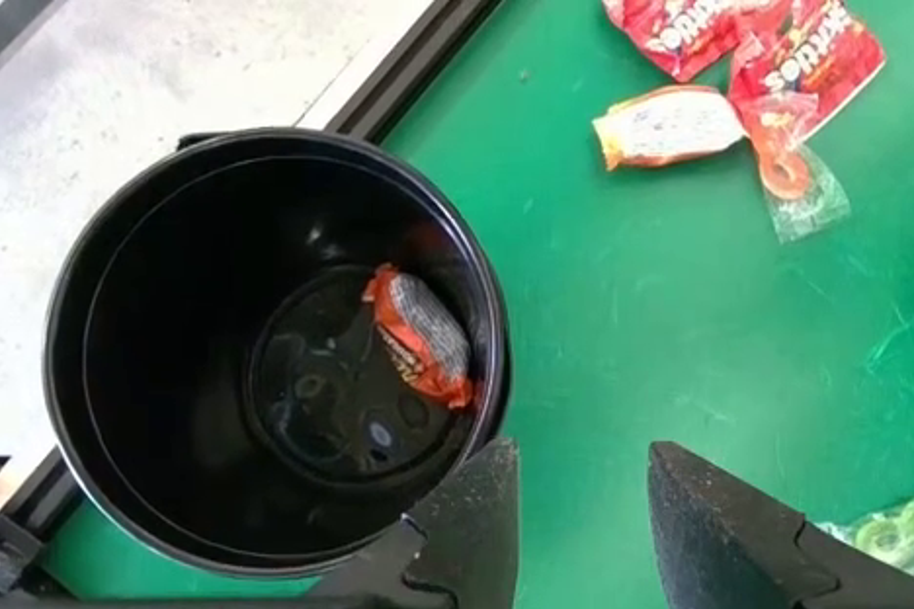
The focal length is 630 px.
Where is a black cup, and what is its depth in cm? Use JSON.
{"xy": [114, 293], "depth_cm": 22.0}
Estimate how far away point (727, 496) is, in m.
0.08
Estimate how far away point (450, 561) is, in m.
0.07
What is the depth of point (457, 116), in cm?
33.5
